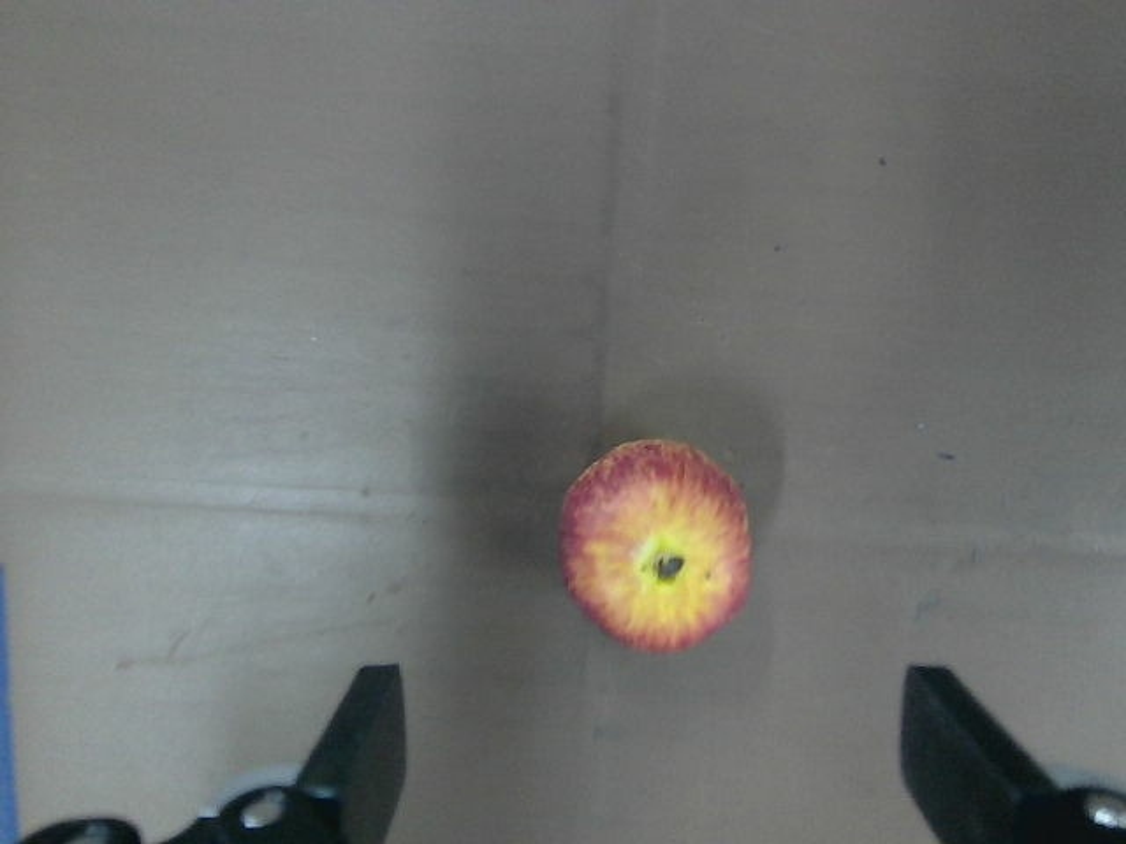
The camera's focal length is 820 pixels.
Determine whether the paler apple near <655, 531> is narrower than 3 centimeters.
No

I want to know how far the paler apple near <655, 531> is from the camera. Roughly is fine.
I'd say 26 centimeters.

